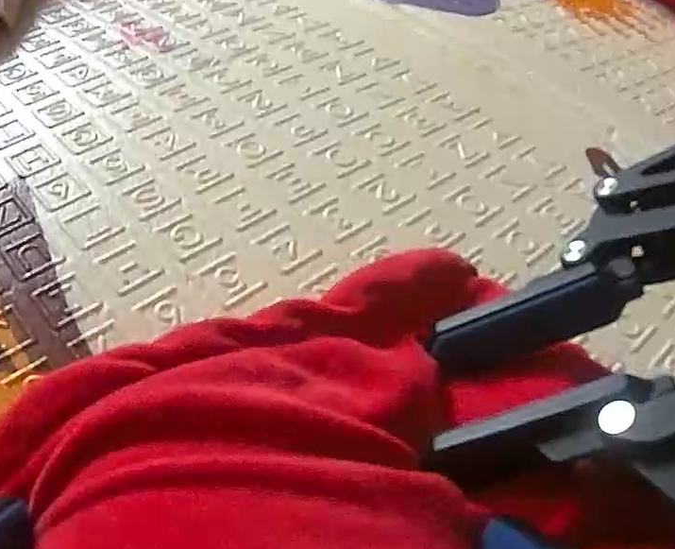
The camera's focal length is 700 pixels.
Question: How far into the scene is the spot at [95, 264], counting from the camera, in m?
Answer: The spot at [95, 264] sits about 0.226 m away.

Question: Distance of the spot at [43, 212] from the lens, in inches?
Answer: Maybe 9.5 in.

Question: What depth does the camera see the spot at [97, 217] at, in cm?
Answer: Looks like 24.4 cm.

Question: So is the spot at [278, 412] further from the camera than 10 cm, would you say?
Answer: Yep

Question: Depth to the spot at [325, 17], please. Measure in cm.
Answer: It's about 38.4 cm away.

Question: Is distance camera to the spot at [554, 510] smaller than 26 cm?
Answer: Yep

